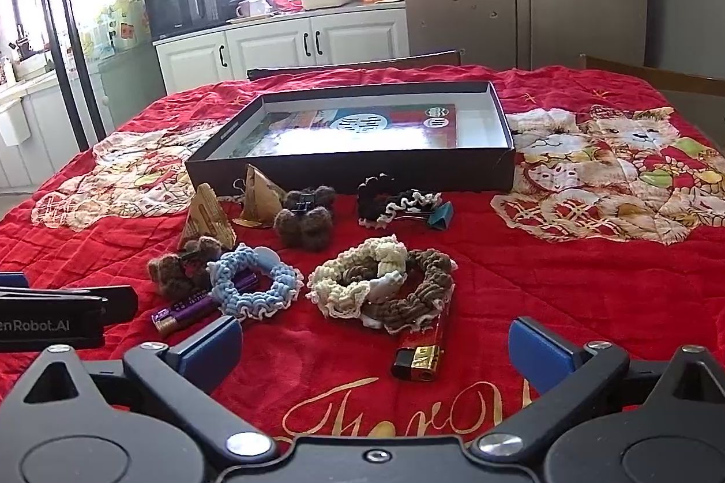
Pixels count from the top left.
The camera is staying still. Which way should the blue scrunchie at pixel (236, 304) move so it's centred from side to side in the photo?
A. left
B. right
B. right
Moving the blue scrunchie at pixel (236, 304) horizontally to reach the brown scrunchie at pixel (400, 314): right or left?
A. right
B. left
A. right
Is the cream scrunchie at pixel (339, 301) too wide for the robot's fingers, which open to 0.04 metres?
A. No
B. Yes
B. Yes
How should the blue scrunchie at pixel (236, 304) be displaced, using the camera's left/right, up/down and forward/back directions, so that it sits where the cream scrunchie at pixel (339, 301) is?
A. left by 0.07 metres, up by 0.00 metres and back by 0.00 metres
B. right by 0.07 metres, up by 0.00 metres and back by 0.00 metres
B. right by 0.07 metres, up by 0.00 metres and back by 0.00 metres
